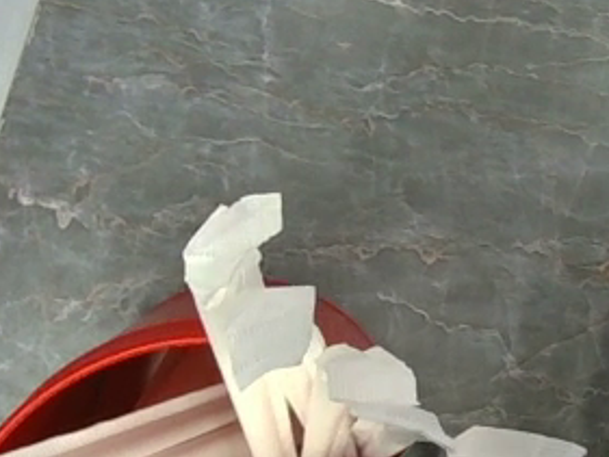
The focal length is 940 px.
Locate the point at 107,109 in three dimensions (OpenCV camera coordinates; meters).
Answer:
(-0.064, -0.039, 0.348)

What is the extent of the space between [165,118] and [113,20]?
3.5 cm

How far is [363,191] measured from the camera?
13.67 inches

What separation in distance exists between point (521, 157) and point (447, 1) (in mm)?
61

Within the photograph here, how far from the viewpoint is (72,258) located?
1.144 ft

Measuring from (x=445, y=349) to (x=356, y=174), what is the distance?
2.84 inches

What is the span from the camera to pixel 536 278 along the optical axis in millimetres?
347

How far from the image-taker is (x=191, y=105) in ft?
1.141

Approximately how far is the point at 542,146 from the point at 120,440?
195 millimetres

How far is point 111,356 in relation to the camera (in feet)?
0.654

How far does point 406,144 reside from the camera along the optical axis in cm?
34.7

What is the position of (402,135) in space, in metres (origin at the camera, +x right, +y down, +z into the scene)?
(0.036, -0.034, 0.347)

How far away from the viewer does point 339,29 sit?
34.7cm

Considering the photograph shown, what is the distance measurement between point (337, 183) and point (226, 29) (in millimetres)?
64

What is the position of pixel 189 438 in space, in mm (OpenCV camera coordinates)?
(-27, 51, 236)

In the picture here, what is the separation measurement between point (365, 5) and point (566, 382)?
0.157 meters

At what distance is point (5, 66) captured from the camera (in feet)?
1.152

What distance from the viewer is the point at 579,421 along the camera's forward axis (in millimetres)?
348
